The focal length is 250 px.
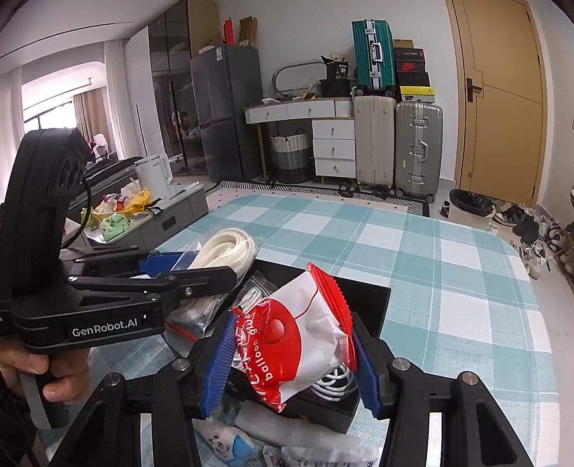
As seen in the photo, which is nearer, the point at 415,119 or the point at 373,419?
the point at 373,419

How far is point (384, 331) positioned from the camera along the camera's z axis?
0.774 ft

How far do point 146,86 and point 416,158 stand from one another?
3188 mm

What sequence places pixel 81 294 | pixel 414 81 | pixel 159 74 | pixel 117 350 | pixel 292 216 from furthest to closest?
1. pixel 159 74
2. pixel 414 81
3. pixel 292 216
4. pixel 117 350
5. pixel 81 294

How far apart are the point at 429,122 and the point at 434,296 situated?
1.560 meters

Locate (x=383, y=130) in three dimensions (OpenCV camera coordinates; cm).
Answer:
(68.5, -75.5, 155.2)

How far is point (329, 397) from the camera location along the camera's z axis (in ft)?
0.474

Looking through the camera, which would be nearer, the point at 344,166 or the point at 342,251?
the point at 342,251

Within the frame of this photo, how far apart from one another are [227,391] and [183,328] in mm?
89

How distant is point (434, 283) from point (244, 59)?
2.524 m

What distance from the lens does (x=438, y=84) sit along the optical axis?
1489mm

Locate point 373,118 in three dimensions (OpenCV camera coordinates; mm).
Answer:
(614, -844, 1545)

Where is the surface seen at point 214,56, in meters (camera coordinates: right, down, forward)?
(-0.691, -1.711, 1.807)

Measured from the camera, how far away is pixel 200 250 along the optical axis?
0.185 metres

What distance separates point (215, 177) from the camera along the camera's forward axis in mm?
2552

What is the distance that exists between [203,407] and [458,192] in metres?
1.331

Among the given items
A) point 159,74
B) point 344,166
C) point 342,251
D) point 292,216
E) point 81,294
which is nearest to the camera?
point 81,294

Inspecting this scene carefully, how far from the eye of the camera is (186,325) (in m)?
0.145

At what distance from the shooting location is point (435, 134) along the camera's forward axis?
135.2 centimetres

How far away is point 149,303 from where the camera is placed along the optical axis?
0.305ft

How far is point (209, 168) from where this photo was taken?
8.276 feet

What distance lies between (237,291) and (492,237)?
0.500 metres

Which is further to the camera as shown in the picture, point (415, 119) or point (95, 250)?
point (415, 119)
